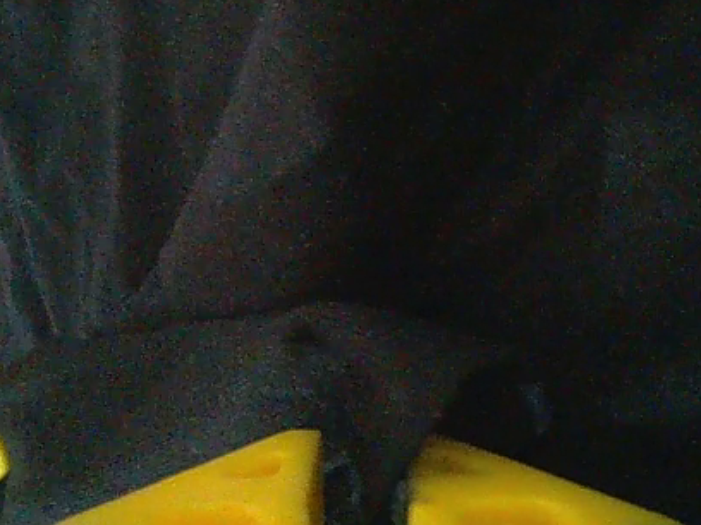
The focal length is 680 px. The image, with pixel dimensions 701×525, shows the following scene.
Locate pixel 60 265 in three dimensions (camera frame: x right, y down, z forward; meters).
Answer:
(-0.116, 0.001, 0.269)

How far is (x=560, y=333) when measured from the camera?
0.349ft

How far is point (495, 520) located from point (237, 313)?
0.213ft

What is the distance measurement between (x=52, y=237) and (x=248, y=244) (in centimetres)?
18.4

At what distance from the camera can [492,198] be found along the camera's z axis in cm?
11.3

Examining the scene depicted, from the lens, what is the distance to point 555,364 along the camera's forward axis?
107mm

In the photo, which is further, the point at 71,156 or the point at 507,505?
the point at 71,156

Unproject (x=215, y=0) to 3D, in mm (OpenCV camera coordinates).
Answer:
(-35, -68, 170)

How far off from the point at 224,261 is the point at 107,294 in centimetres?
11.9

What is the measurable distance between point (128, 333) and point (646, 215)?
0.103 meters

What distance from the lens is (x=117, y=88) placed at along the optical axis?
0.206 metres

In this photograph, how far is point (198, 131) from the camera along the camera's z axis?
183 millimetres

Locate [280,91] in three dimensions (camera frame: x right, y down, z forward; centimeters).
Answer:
(-1.1, -2.8, 11.0)

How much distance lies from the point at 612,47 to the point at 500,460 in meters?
0.060

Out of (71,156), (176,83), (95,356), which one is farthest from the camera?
(71,156)

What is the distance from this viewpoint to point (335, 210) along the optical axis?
0.114m

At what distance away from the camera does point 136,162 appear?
20.5 cm

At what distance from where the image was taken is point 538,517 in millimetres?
72

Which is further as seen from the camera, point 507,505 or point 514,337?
point 514,337

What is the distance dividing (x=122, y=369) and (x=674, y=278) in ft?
0.332

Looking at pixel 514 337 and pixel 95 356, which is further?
pixel 95 356

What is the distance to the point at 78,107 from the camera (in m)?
0.243

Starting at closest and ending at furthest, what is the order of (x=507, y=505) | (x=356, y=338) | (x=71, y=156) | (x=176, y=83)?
(x=507, y=505), (x=356, y=338), (x=176, y=83), (x=71, y=156)
